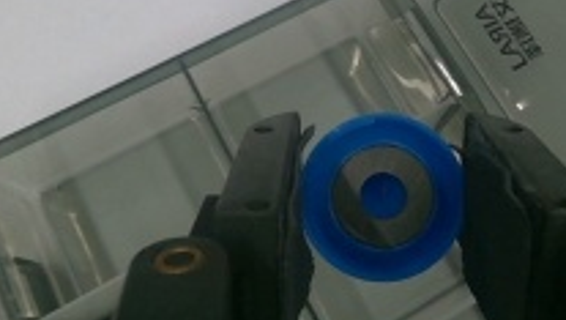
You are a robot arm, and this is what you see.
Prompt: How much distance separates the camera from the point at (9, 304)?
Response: 16.1 cm.

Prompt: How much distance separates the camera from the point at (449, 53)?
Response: 17.9 cm.

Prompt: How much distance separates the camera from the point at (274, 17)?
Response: 17.7 cm.

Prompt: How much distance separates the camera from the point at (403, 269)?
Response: 9.1 cm.

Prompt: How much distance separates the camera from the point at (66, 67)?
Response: 21.7 cm.

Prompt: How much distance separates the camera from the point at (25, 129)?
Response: 16.8 cm.

